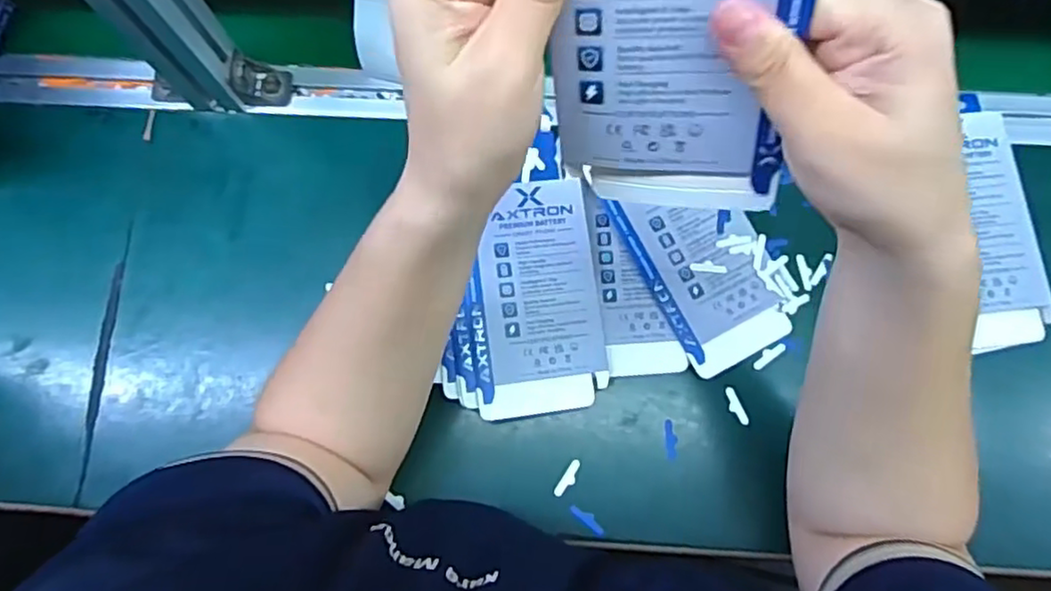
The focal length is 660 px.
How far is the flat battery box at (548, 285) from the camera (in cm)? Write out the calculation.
Endpoints: (519, 181), (546, 413)
True span ≈ 15.9 cm
Span in the image = √((546 − 519)² + (413 − 181)²) = 234 px
Distance = focal length × true span / span in the image = 660 × 15.9 / 234 = 44.8 cm
